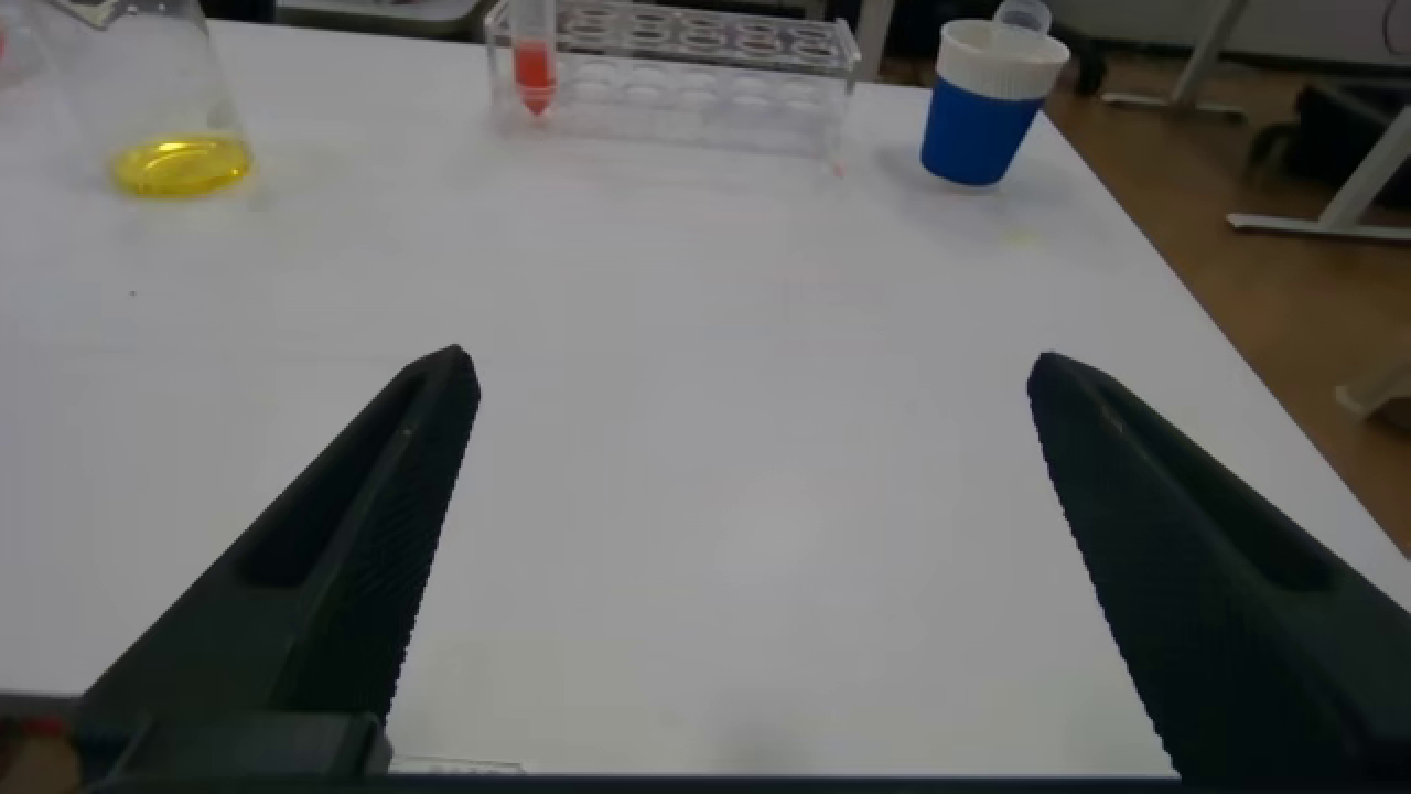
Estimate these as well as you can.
How broad is the blue-and-white paper cup located at (993, 87)? Answer in m. -> Roughly 0.065 metres
